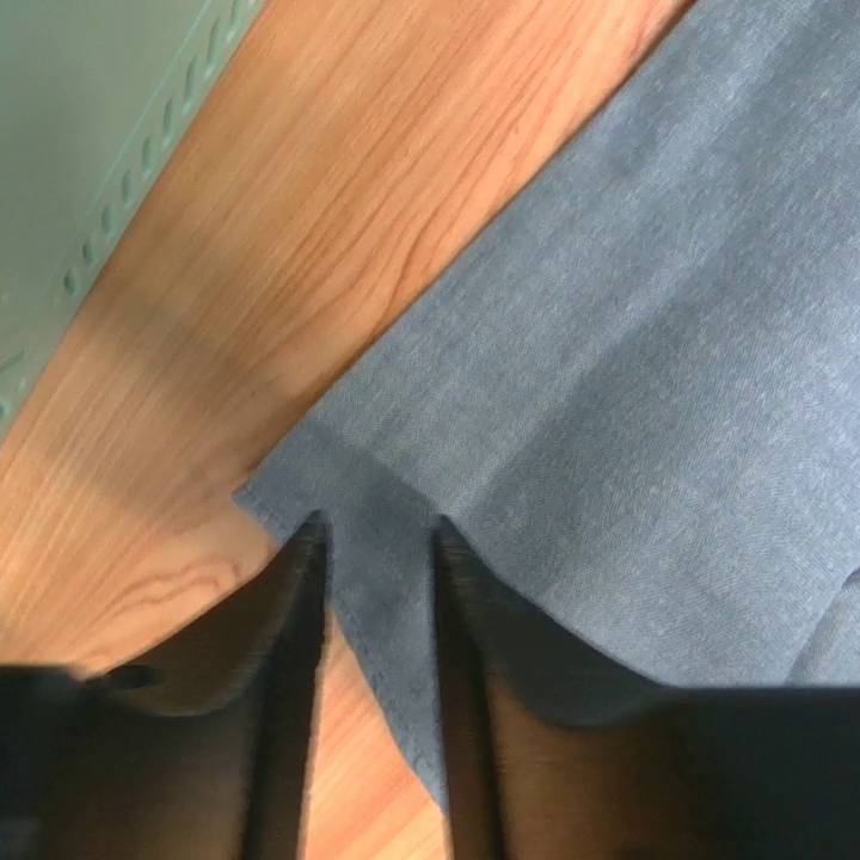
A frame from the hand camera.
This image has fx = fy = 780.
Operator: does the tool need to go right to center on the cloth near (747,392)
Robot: Yes
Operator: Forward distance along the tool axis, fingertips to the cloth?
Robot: 1.7 centimeters
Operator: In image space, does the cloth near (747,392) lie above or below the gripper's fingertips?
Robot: Above
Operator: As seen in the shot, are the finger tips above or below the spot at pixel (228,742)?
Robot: Above
